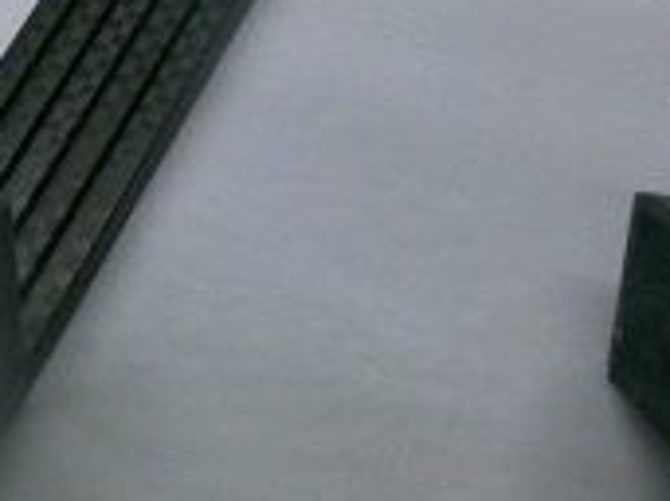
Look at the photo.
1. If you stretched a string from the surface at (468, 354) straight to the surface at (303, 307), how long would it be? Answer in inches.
Around 0.8 inches, point to point.
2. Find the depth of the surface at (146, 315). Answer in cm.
11.1 centimetres or so.
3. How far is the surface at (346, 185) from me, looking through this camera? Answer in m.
Roughly 0.120 metres.
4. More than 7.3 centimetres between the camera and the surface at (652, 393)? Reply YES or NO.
YES
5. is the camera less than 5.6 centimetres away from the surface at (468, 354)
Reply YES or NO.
NO
